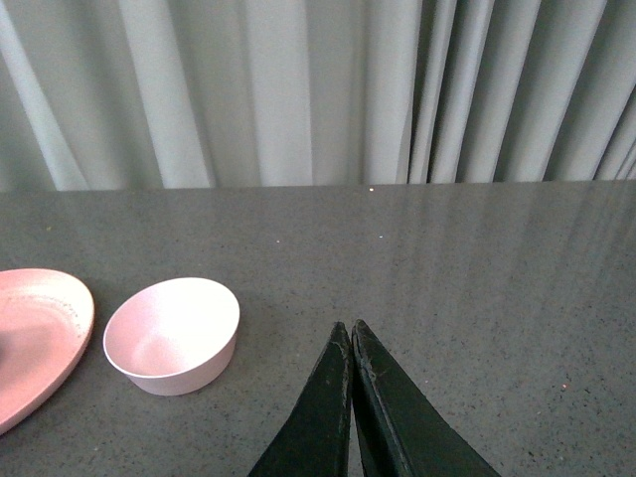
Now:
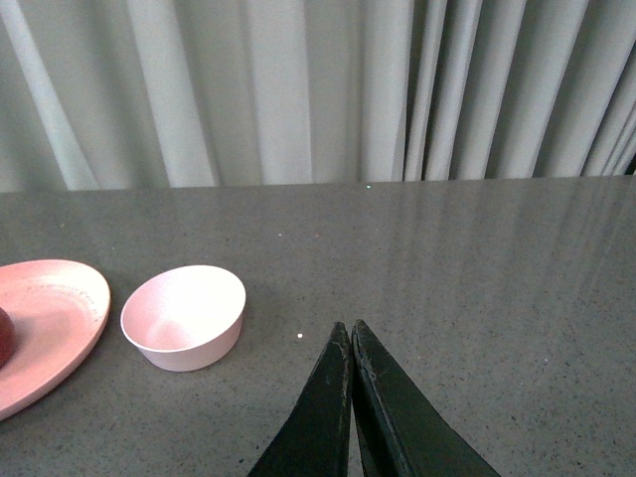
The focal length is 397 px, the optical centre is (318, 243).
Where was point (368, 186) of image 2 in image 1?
[371, 189]
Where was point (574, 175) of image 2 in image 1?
[587, 179]
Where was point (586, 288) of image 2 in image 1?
[604, 304]
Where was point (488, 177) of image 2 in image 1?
[497, 180]
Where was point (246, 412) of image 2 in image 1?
[239, 444]
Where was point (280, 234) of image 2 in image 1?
[278, 240]
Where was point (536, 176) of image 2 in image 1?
[547, 179]
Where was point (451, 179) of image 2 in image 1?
[458, 182]
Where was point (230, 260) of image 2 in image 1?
[224, 270]
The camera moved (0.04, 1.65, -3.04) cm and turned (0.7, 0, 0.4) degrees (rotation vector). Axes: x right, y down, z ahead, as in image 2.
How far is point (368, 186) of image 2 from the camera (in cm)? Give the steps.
Match in image 1: (371, 189)
Lens distortion: small
Corrected for the turn = (371, 189) rotated by (-0.7, 0, -0.4) degrees = (371, 194)
Parallax in y = 194 - 186 = 8 px, too small to triangulate
Depth by eye: about 72.5 cm
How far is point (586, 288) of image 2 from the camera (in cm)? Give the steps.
Match in image 1: (604, 304)
Lens distortion: small
Corrected for the turn = (604, 304) rotated by (-0.7, 0, -0.4) degrees = (605, 307)
Parallax in x = 605 - 586 = 19 px
Pixels from centre = 605 - 318 = 287 px
Depth = (focal length * move right - pixels from centre * move ahead) / parallax = (397 * 0.04 - 287 * (-3.04)) / 19 = (15.88 - (-872.48)) / 19 = 888.36 / 19 = 46.8 cm
